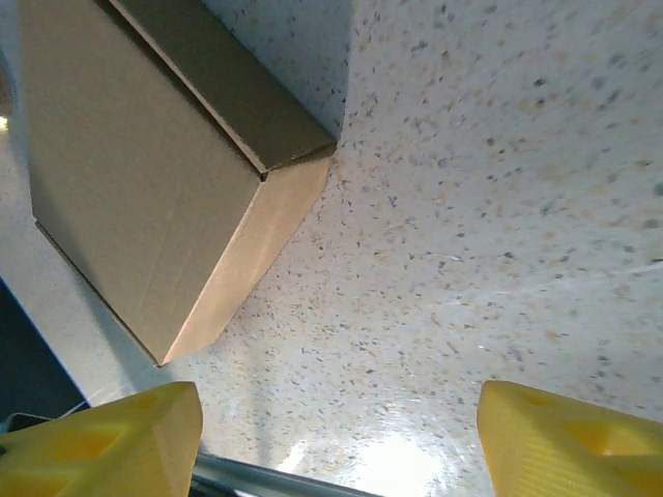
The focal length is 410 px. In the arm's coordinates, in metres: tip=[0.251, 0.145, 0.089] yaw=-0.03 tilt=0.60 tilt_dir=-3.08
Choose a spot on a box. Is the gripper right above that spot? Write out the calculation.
Box: pixel (178, 166)
Going straight down, the gripper lands at: (461, 254)
Offset right in the image ≈ -0.098 m
Offset up in the image ≈ 0.030 m
Image right, in the arm's axes = (cos(yaw), sin(yaw)) = (cos(-0.03), sin(-0.03)) = (1.000, -0.030)
Image up, in the arm's axes = (-sin(yaw), cos(yaw)) = (0.030, 1.000)
Move = offset right × image right + offset up × image up = -0.098 × (1.000, -0.030) + 0.030 × (0.030, 1.000) = (-0.097, 0.033) m
Target = tip + move = (0.251, 0.145) + (-0.097, 0.033) = (0.154, 0.178) m
Distance to move = √((-0.097)² + 0.033²) = 0.102 m
Lined up (within 0.02 m)? 0.102 ≥ 0.02, so no
